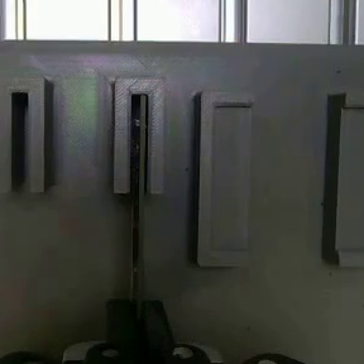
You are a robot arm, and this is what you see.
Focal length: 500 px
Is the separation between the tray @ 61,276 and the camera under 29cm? Yes.
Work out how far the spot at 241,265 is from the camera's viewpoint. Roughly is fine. 17cm.
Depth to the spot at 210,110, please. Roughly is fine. 17cm.
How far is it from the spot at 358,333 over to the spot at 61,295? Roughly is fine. 11cm.
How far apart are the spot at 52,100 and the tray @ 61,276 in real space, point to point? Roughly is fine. 6cm.
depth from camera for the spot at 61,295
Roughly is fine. 17cm.
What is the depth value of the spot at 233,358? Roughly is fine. 19cm.
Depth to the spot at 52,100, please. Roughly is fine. 17cm.
